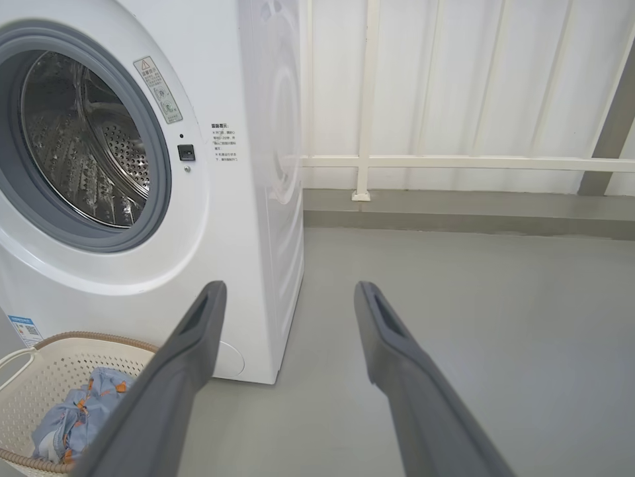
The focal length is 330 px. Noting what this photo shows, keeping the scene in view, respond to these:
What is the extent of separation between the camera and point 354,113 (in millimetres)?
1202

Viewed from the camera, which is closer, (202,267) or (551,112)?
(202,267)

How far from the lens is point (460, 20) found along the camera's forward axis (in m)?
1.046

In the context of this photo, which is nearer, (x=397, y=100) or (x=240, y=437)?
(x=240, y=437)

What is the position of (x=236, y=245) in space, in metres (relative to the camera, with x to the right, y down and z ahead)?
(-0.114, 0.010, 0.453)

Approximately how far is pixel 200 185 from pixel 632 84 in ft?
4.433

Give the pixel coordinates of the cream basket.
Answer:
(22,377)

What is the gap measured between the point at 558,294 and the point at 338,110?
34.07 inches

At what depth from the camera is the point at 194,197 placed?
0.445m

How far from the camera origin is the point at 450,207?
48.95 inches

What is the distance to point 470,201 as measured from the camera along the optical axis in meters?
1.279

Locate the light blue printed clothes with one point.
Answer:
(79, 417)

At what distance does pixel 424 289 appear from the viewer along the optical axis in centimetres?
91.3

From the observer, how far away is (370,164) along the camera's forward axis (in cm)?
122.1

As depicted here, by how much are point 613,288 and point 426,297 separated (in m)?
0.480

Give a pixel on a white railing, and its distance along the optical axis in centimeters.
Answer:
(486, 161), 118.6 centimeters

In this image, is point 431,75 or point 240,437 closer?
point 240,437

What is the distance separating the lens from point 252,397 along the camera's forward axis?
0.599 meters

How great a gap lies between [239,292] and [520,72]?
1.146 meters

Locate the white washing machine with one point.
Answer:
[248,219]

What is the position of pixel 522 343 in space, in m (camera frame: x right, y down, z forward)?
(0.430, 0.221, 0.732)
